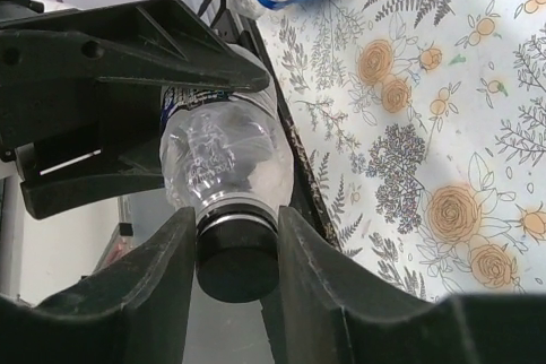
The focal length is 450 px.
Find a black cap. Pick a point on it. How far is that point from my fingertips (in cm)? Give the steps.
Where the fingertips would meet: pixel (237, 214), depth ~ 14.9 cm
Black cap: pixel (236, 259), depth ~ 14.3 cm
Ahead = object depth - fingertip depth = 14.3 - 14.9 = -0.6 cm
Right of the fingertips ~ 0.0 cm
Down from the fingertips ~ 1.4 cm
Distance = sqrt(ahead**2 + right**2 + down**2) = sqrt((-0.6)**2 + 0.0**2 + 1.4**2) = 1.5 cm
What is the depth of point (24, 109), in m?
0.21
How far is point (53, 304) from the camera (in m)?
0.07
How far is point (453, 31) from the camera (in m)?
0.32
